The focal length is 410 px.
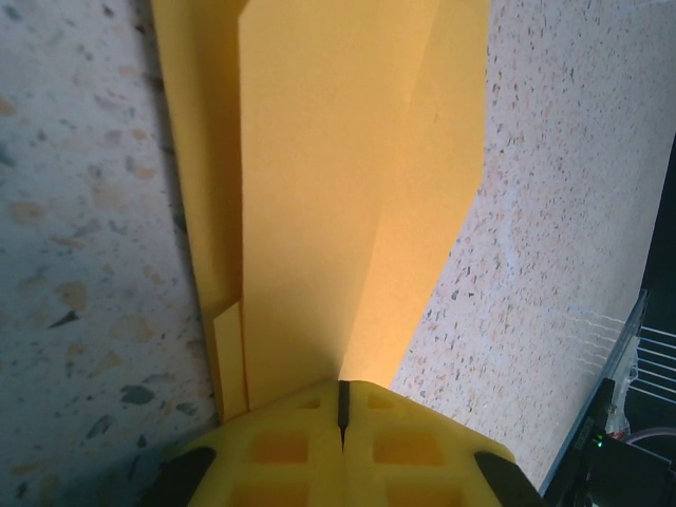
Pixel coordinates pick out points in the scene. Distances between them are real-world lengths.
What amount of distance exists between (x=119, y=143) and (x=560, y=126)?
0.174m

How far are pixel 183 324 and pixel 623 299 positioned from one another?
489mm

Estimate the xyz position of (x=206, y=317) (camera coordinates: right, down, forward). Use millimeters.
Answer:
(-21, 10, 65)

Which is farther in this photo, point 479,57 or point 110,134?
point 479,57

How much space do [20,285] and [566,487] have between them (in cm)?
42.6

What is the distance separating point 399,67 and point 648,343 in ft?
2.331

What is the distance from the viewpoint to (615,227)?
1.013ft

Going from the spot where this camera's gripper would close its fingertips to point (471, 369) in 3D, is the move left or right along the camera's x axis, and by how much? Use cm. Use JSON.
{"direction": "right", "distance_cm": 4.9}

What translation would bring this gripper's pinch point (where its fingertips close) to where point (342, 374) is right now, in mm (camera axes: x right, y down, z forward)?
(0, -6, 2)

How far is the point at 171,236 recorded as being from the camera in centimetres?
5.9

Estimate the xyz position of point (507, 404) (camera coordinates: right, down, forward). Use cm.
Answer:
(8.3, 7.4, 20.0)

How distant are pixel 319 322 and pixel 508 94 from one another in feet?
0.320

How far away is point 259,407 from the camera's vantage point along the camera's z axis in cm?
7.6

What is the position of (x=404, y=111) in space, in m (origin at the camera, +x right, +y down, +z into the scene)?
(0.015, -0.031, 0.090)

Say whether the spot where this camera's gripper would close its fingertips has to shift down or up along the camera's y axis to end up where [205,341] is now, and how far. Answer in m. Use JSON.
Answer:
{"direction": "up", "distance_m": 0.020}

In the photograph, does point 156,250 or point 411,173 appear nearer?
point 156,250

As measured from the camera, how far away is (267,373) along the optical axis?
0.247 feet

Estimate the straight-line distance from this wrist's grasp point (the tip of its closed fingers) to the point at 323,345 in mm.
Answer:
17

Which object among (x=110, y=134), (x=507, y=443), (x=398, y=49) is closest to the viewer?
(x=110, y=134)

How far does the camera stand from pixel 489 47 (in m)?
0.114

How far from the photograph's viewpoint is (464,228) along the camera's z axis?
0.413 feet

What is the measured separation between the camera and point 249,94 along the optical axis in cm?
6.0

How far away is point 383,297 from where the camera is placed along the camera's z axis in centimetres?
10.1

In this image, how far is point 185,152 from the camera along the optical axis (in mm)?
56

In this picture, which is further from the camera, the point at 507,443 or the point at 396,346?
the point at 507,443

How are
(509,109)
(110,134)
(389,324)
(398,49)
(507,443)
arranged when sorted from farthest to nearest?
(507,443) → (509,109) → (389,324) → (398,49) → (110,134)

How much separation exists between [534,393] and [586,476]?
0.686ft
